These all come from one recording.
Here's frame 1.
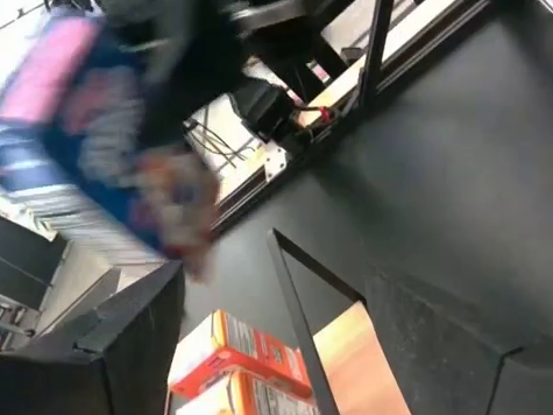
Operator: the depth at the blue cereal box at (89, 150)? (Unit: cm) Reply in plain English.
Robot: About 14.7 cm.
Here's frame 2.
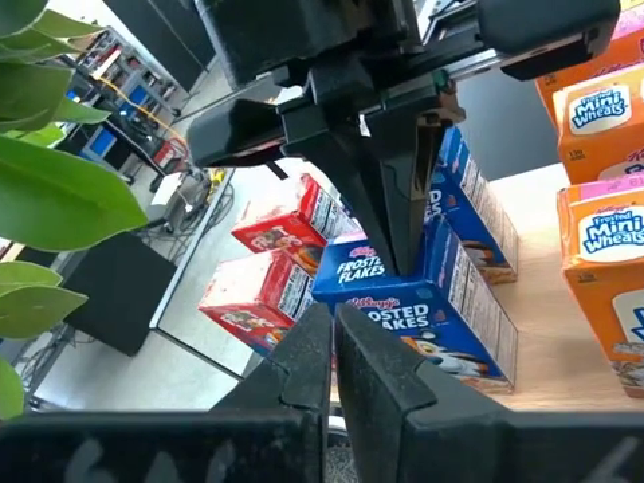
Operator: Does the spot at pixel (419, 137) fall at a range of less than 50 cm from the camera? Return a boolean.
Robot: True
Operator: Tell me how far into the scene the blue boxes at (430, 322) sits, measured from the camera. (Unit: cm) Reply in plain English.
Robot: About 21.9 cm from the camera.
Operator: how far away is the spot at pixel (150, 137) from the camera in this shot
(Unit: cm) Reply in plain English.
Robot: It's 332.4 cm away.
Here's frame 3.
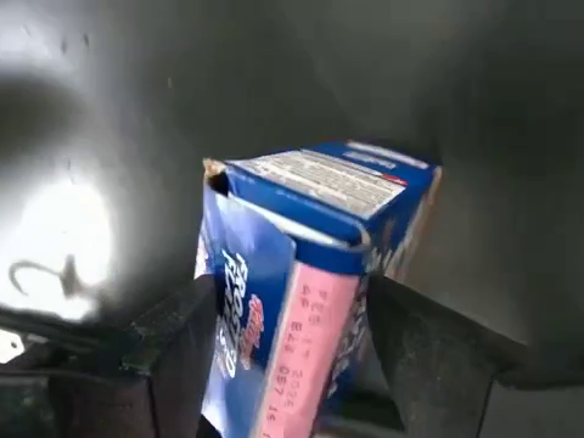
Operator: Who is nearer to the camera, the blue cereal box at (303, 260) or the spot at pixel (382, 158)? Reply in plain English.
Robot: Closer: the blue cereal box at (303, 260)
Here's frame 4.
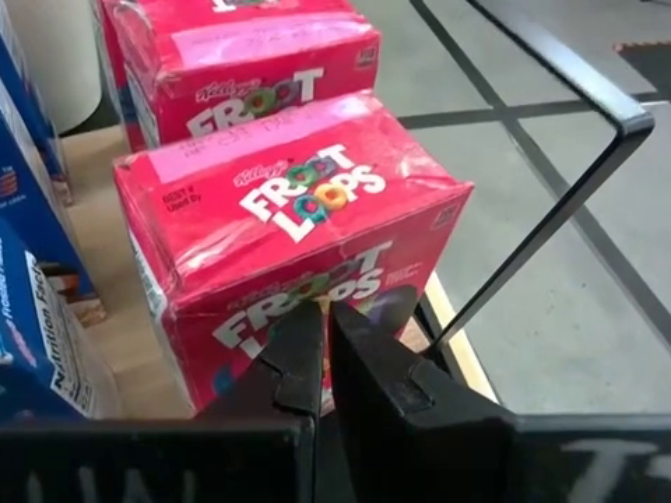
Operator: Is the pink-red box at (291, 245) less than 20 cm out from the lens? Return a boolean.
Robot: True
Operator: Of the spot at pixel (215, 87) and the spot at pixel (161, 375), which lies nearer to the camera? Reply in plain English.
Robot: Closer: the spot at pixel (215, 87)
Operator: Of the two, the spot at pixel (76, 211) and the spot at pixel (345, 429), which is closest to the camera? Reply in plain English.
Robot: That's the spot at pixel (345, 429).
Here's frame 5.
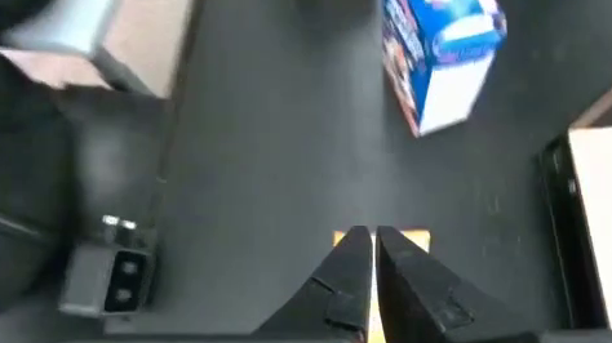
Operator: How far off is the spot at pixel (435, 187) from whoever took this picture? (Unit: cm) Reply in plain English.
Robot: About 29.9 cm from the camera.
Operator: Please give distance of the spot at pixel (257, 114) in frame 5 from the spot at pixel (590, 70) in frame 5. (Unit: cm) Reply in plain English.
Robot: They're about 26.1 cm apart.
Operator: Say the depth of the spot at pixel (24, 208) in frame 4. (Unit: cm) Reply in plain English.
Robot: 12.9 cm, roughly.
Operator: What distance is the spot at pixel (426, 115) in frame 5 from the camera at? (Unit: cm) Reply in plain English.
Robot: Maybe 27.6 cm.
